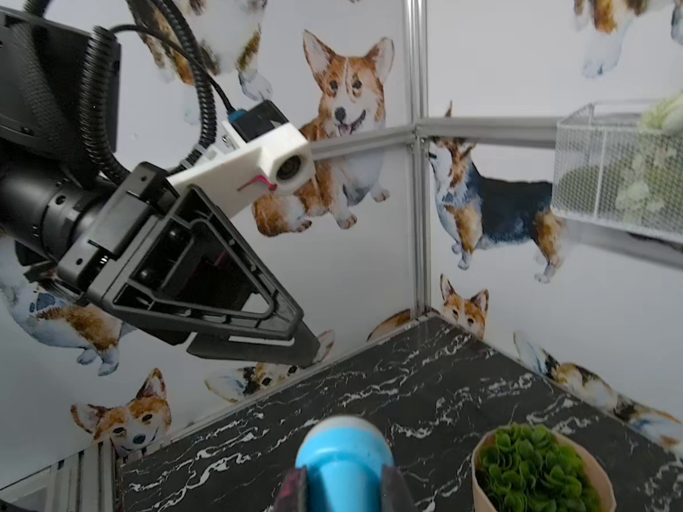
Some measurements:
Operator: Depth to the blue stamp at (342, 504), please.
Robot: roughly 0.082 m
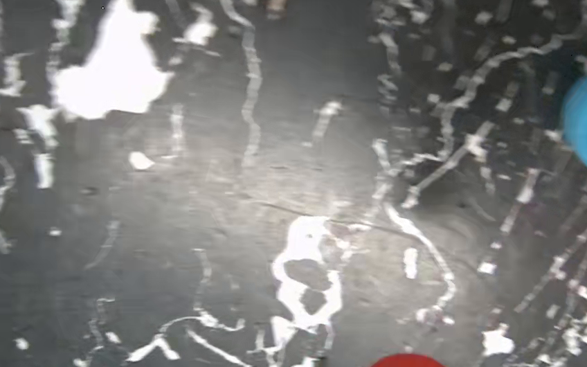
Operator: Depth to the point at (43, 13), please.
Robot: roughly 0.153 m
